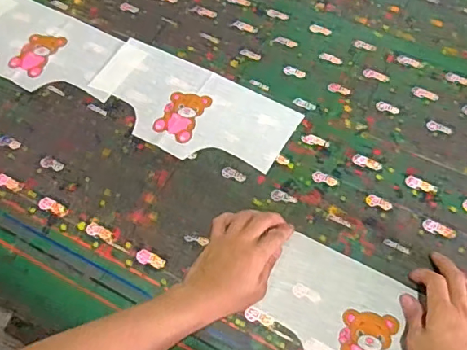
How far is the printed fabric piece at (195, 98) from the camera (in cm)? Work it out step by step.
Edges: (96, 75), (278, 157)
Actual size ≈ 29.7 cm
Size in the image = √((278 − 96)² + (157 − 75)²) = 200 px
Focal length ≈ 480 px
Depth = focal length × actual size ÷ size in the image = 480 × 29.7 ÷ 200 = 71.3 cm
